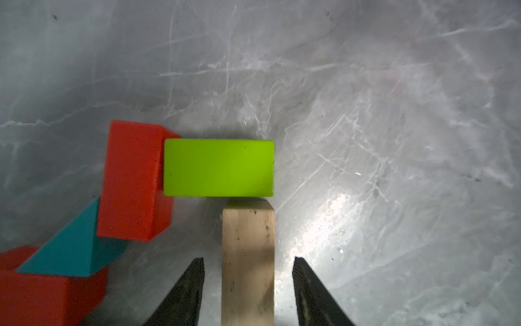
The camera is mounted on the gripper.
Input: Distance, the plain-wood brick at pixel x=248, y=253 to the red brick at pixel x=132, y=180 (cm)? Number only.
Output: 7.1
Input: How long is the green brick at pixel x=218, y=168 physically (cm)? Number only.
Output: 5.9
Input: How wide is the green brick at pixel x=218, y=168, so I know how far to open the claw (cm)? Number only.
Output: 2.9
Input: Let me check the distance from the green brick at pixel x=218, y=168 to the teal triangle at pixel x=70, y=253. [cm] Number only.
Output: 8.9
